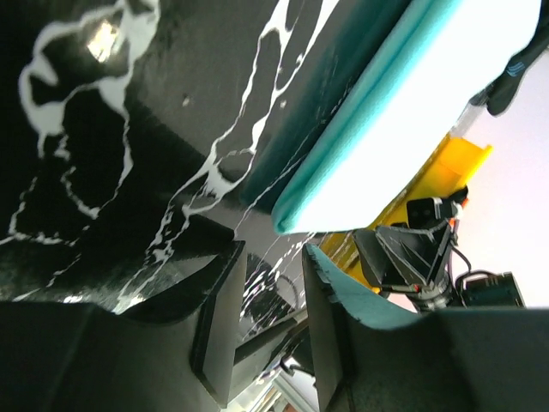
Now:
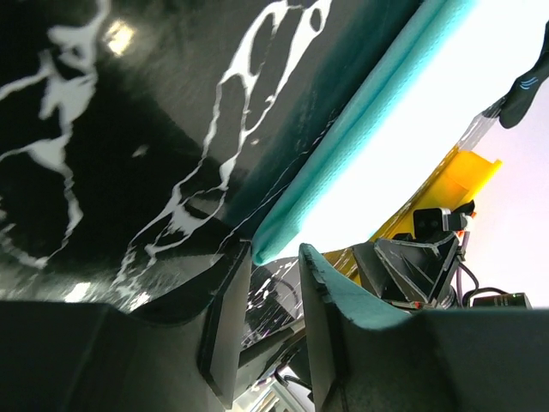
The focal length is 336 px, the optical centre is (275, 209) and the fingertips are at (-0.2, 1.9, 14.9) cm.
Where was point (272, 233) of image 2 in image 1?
[292, 203]
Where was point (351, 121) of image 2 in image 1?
[366, 89]
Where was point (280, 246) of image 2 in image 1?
[300, 217]
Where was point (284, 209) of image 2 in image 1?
[303, 179]
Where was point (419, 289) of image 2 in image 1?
[417, 272]
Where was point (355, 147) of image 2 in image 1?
[369, 117]
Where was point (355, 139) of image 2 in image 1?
[369, 109]
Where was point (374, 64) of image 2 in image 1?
[388, 31]
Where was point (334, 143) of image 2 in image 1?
[351, 112]
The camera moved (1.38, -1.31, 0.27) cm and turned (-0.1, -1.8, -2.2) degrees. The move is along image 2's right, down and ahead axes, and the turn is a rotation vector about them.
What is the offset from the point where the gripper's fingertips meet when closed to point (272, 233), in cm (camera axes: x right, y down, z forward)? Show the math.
In image 1: (292, 203)
Lens distortion: small
With the camera's turn undone = (292, 203) rotated by (0.1, 1.8, 2.2) degrees = (303, 203)
Disparity in x = 303 − 272 = 31 px
Pixels from centre = 303 − 275 = 28 px
Depth = (focal length × move right − pixels from centre × move ahead) / disparity = (336 × 1.38 − 28 × 0.27) / 31 = (463.68 − 7.56) / 31 = 456.12 / 31 = 14.7 cm
Right of the camera = (x − centre x) × depth / focal length = (272 − 275) × 14.7 / 336 = -0.1 cm
Down from the camera = (y − centre y) × depth / focal length = (233 − 209) × 14.7 / 336 = 1.0 cm
Offset = (right, down, depth) − fingertips = (-0.1, 1.0, 14.7) − (-0.2, 1.9, 14.9) = (0.1, -0.9, -0.2) cm
Between the fingers? maybe
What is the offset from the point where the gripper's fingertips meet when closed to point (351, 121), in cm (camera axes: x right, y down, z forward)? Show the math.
In image 1: (366, 89)
Lens distortion: small
With the camera's turn undone = (366, 89) rotated by (0.1, 1.8, 2.2) degrees = (382, 91)
Disparity in x = 382 − 351 = 31 px
Pixels from centre = 382 − 275 = 107 px
Depth = (focal length × move right − pixels from centre × move ahead) / disparity = (336 × 1.38 − 107 × 0.27) / 31 = (463.68 − 28.89) / 31 = 434.79 / 31 = 14.0 cm
Right of the camera = (x − centre x) × depth / focal length = (351 − 275) × 14.0 / 336 = 3.2 cm
Down from the camera = (y − centre y) × depth / focal length = (121 − 209) × 14.0 / 336 = -3.7 cm
Offset = (right, down, depth) − fingertips = (3.2, -3.7, 14.0) − (-0.2, 1.9, 14.9) = (3.4, -5.6, -0.9) cm
Between the fingers? no
